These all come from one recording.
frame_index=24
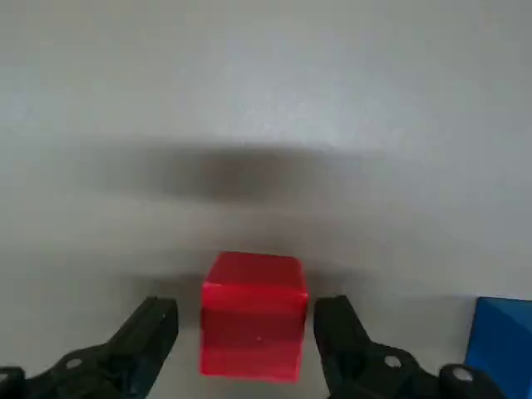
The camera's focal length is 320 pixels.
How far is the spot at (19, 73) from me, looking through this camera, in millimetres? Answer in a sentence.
The camera sees the spot at (19, 73) at a depth of 171mm.
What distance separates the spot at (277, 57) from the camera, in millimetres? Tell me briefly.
The spot at (277, 57) lies at roughly 170mm from the camera.
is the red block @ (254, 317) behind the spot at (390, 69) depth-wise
No
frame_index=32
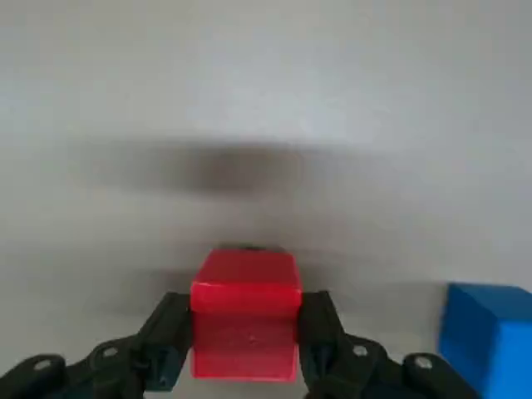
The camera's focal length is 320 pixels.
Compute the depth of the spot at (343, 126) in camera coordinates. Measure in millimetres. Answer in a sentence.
The z-distance from the camera to the spot at (343, 126) is 189mm.
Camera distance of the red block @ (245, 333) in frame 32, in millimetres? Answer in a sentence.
The z-distance from the camera to the red block @ (245, 333) in frame 32 is 127mm.
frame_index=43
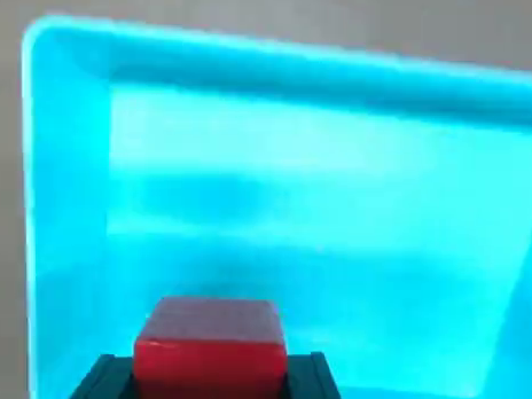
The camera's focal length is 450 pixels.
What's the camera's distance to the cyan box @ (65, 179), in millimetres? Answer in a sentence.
From where the picture was taken, the cyan box @ (65, 179) is about 232mm away.
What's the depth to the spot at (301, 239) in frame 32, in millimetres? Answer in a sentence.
The spot at (301, 239) in frame 32 lies at roughly 202mm from the camera.
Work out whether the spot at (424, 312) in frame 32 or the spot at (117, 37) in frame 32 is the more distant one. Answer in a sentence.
Between the spot at (117, 37) in frame 32 and the spot at (424, 312) in frame 32, the one that lies farther from the camera is the spot at (424, 312) in frame 32.
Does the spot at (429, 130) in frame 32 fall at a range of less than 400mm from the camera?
Yes
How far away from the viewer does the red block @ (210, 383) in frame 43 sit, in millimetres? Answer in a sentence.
The distance between the camera and the red block @ (210, 383) in frame 43 comes out to 121mm.
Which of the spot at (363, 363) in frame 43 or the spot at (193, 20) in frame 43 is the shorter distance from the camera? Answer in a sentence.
Out of the spot at (363, 363) in frame 43 and the spot at (193, 20) in frame 43, closest to the camera is the spot at (193, 20) in frame 43.
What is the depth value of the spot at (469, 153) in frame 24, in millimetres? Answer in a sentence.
The distance from the camera to the spot at (469, 153) in frame 24 is 179mm.
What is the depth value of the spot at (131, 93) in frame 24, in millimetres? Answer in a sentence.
The range from the camera to the spot at (131, 93) in frame 24 is 173mm.
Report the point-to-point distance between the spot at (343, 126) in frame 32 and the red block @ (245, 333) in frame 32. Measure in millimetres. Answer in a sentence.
The 3D distance between the spot at (343, 126) in frame 32 and the red block @ (245, 333) in frame 32 comes to 127mm.
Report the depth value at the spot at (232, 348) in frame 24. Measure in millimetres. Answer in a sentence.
The spot at (232, 348) in frame 24 appears at a camera distance of 148mm.
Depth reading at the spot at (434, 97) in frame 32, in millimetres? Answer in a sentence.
The spot at (434, 97) in frame 32 has a depth from the camera of 187mm.
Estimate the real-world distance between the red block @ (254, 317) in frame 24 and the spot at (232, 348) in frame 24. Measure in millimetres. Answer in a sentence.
The distance of the red block @ (254, 317) in frame 24 from the spot at (232, 348) in frame 24 is about 18mm.
